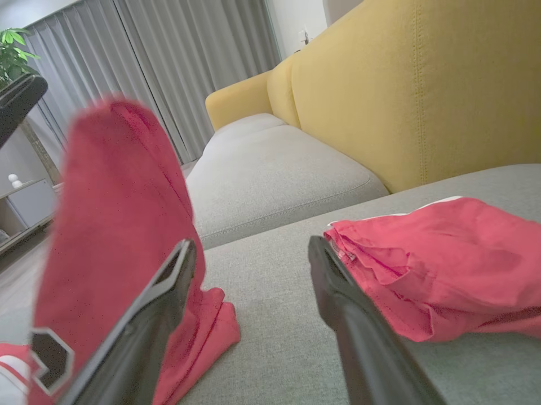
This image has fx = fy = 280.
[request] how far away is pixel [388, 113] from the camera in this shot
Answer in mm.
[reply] Around 564 millimeters.
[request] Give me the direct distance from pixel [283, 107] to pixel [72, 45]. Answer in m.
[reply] Around 2.967 meters.
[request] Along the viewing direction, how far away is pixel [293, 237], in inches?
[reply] Around 14.6 inches.
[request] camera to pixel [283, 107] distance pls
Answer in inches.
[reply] Around 71.0 inches.
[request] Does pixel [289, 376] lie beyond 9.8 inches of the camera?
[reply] No.
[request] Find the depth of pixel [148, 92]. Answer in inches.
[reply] Around 133.6 inches.
